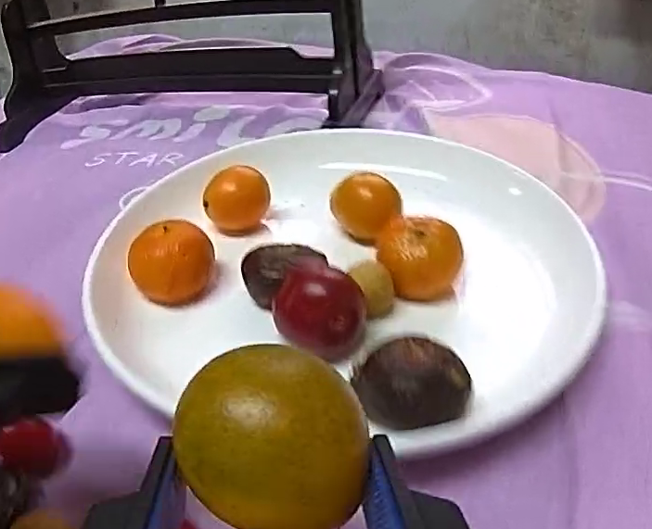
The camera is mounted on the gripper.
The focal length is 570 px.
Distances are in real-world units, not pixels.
I'd like to know the distance between the spot at (326, 10) and the spot at (644, 205). Answer in a sentence.
Answer: The 3D distance between the spot at (326, 10) and the spot at (644, 205) comes to 26.9cm.
Tell me the distance from the camera to the spot at (640, 442). Answer in a sentence.
Answer: Judging by eye, the spot at (640, 442) is 20.0cm from the camera.
what is the distance from camera to the spot at (649, 213) minus the distance to the spot at (124, 303)
Answer in a sentence.
Answer: The depth gap between the spot at (124, 303) and the farther spot at (649, 213) is 4.5cm.
Report the point-to-point distance between the spot at (343, 236) and the spot at (640, 442). Answer in a sentence.
Answer: The vector from the spot at (343, 236) to the spot at (640, 442) has a length of 19.4cm.
So how far away from us is the spot at (343, 236) in this picture? Answer in a sentence.
Answer: Judging by eye, the spot at (343, 236) is 32.6cm from the camera.
What distance separates the spot at (326, 10) from the camera? Answer in a sentence.
Answer: Judging by eye, the spot at (326, 10) is 41.3cm from the camera.
What's the z-distance of the spot at (36, 268) from the camera? Answer in a sentence.
Answer: Judging by eye, the spot at (36, 268) is 32.0cm from the camera.
For this image, determine the depth of the spot at (644, 205). Answer in a sentence.
Answer: The picture puts the spot at (644, 205) at a depth of 32.1cm.
